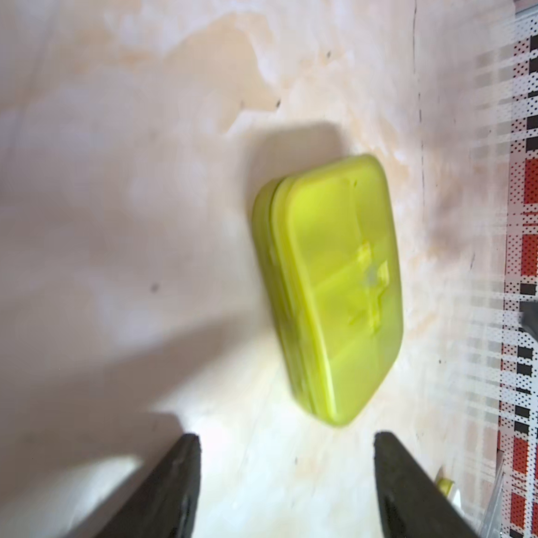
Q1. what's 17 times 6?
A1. 17 times 6 is 102.

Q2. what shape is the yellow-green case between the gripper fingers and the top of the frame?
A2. It's a rectangle with rounded corners.

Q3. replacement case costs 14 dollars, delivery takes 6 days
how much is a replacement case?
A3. A replacement case costs 14 dollars.

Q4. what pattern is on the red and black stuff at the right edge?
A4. Checks or squares

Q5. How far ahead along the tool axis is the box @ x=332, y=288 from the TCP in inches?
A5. 1.5 inches

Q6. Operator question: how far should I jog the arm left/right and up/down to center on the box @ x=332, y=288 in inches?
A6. 0.7 inches right / 1.2 inches up

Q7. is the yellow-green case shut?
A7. Yes, it's closed

